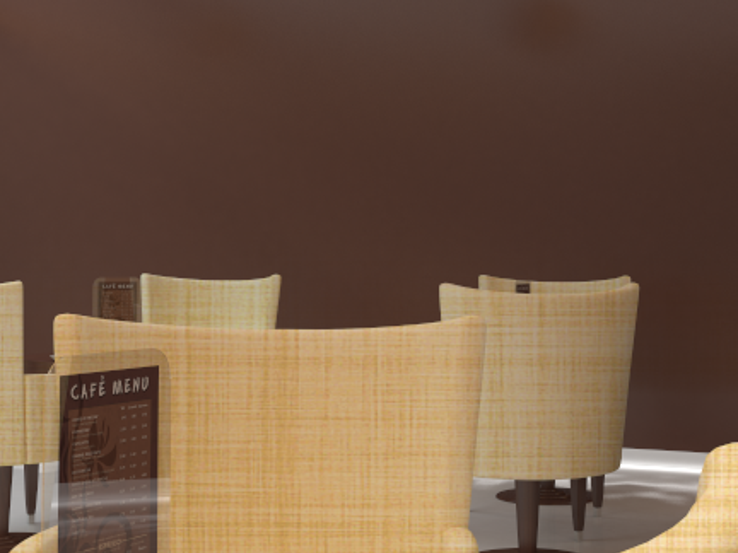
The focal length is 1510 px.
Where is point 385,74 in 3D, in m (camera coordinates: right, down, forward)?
(0.09, -1.13, 8.39)

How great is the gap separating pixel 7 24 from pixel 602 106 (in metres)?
3.52

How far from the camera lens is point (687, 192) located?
776 cm

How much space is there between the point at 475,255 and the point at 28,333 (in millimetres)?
2663

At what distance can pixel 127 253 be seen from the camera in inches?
345

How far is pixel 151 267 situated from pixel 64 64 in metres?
1.29

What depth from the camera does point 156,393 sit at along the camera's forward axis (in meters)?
1.70

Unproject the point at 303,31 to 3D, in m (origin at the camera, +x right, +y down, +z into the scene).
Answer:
(-0.37, -1.38, 8.52)

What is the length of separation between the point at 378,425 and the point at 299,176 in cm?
597

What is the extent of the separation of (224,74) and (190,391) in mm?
6119

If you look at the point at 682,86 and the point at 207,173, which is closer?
the point at 682,86

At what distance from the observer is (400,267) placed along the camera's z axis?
8.39m

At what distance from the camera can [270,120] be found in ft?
28.1

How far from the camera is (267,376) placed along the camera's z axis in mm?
2713

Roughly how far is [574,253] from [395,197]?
1.06 meters

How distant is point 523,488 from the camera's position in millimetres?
5474

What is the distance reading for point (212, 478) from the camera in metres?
2.69

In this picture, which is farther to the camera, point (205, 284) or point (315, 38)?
point (315, 38)

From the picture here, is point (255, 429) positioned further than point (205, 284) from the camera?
No

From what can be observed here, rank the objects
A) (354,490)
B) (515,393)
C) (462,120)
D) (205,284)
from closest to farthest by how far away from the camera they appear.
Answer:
(354,490) → (515,393) → (205,284) → (462,120)

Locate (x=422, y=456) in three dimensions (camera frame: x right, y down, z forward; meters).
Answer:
(0.09, 0.30, 2.56)

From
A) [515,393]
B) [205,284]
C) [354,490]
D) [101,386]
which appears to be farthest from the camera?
[205,284]

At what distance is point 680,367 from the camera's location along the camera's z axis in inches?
307
